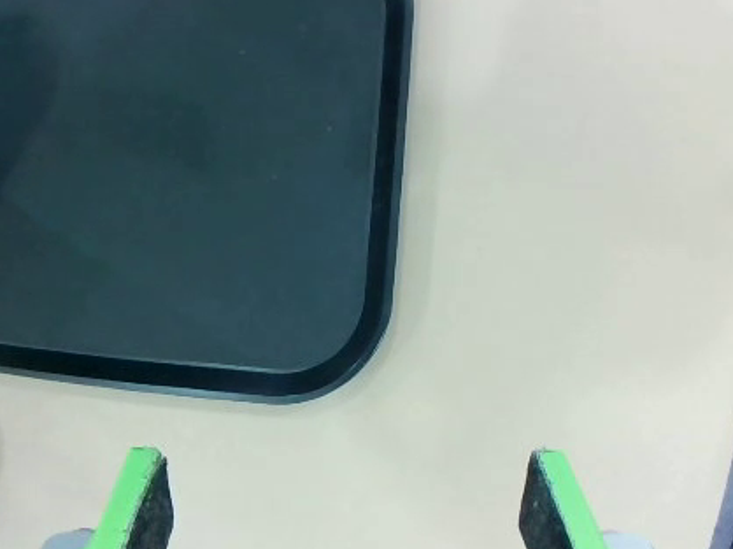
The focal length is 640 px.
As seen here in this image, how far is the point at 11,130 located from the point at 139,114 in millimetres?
82

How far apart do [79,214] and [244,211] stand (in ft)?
0.31

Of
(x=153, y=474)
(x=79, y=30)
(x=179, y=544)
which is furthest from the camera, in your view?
(x=179, y=544)

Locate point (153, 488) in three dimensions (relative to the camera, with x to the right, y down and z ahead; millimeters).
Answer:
(-44, 44, 120)

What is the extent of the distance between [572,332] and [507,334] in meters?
0.04

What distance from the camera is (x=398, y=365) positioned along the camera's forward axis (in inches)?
13.61

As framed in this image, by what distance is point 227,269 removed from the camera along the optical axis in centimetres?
33.4

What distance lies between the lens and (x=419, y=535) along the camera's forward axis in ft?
1.17

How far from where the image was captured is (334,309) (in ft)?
1.11

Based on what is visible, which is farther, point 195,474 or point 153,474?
point 195,474

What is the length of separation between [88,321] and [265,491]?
141 millimetres

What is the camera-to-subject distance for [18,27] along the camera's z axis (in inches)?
12.49

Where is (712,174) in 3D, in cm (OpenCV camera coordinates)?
(21.1, -6.1, 34.3)

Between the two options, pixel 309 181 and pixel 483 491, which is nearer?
pixel 309 181

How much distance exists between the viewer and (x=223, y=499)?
1.145ft

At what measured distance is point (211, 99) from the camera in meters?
0.33

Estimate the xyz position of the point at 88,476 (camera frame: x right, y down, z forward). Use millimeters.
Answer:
(-168, 122, 345)

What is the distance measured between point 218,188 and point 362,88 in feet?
0.31

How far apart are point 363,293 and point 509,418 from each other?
0.11 metres

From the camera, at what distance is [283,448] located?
1.139 feet

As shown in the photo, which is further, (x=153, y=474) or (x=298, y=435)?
(x=298, y=435)

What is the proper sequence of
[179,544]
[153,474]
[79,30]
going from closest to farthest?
[153,474], [79,30], [179,544]

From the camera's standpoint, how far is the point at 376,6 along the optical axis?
0.32m
